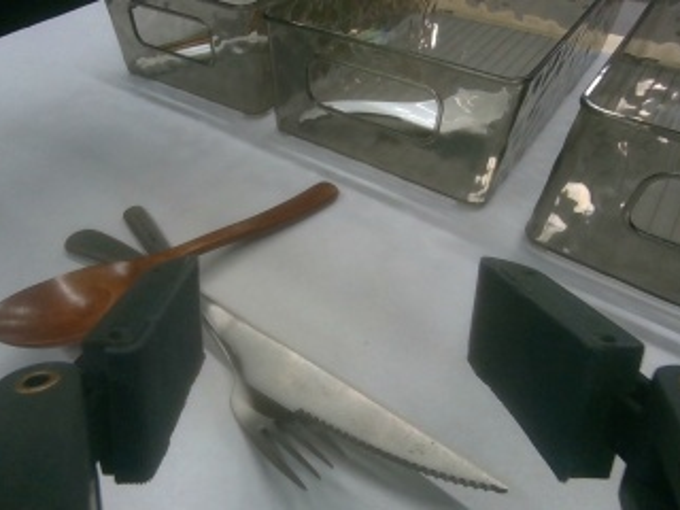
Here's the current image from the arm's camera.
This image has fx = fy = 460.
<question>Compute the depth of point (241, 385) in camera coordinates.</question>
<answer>18.6cm</answer>
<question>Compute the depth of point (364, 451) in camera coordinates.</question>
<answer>17.3cm</answer>
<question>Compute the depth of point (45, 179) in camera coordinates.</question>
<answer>27.8cm</answer>
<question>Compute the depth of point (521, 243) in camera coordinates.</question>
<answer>25.0cm</answer>
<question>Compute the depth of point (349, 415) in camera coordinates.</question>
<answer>16.5cm</answer>
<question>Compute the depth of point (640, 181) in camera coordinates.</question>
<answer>19.7cm</answer>
